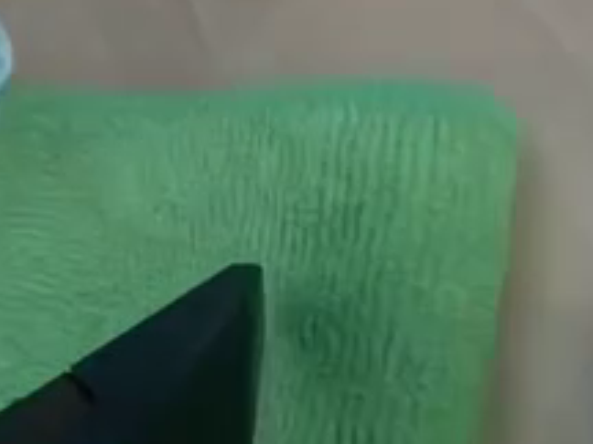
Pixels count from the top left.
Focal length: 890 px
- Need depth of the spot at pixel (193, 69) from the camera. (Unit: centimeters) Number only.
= 14
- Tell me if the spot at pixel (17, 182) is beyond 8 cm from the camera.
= yes
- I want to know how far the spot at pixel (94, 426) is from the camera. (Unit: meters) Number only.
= 0.07
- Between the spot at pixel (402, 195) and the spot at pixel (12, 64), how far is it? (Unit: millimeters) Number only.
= 82
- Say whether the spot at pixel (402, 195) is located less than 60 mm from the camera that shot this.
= no
